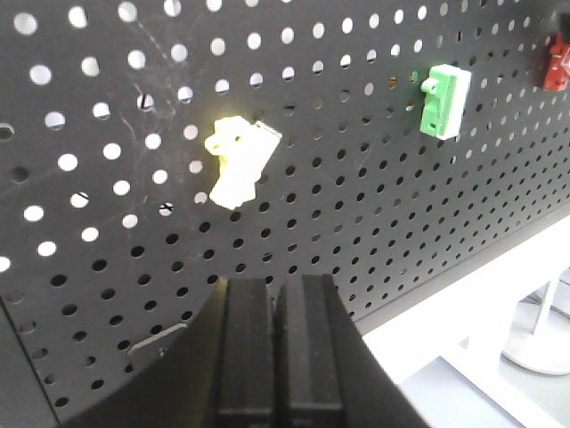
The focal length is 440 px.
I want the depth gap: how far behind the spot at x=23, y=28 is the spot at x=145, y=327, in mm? I'd say 74 mm.
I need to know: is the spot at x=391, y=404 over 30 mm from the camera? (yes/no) yes
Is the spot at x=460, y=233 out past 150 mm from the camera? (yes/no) yes
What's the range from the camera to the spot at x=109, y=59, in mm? I'd estimate 156 mm.
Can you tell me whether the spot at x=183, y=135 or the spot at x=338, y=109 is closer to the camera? The spot at x=183, y=135.
